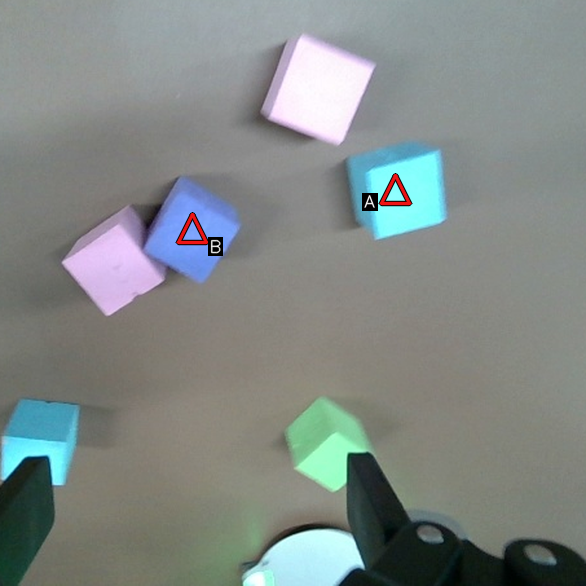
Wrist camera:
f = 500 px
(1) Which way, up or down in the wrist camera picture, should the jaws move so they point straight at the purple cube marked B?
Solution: Up, in the camera frame.
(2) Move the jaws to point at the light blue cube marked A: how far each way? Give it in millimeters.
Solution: Roughly 143 mm to the right and 102 mm up.
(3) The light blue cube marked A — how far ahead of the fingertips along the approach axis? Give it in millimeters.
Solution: About 253 mm.
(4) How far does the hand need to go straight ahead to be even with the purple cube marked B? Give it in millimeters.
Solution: 255 mm ahead.
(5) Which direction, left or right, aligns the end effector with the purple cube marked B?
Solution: left
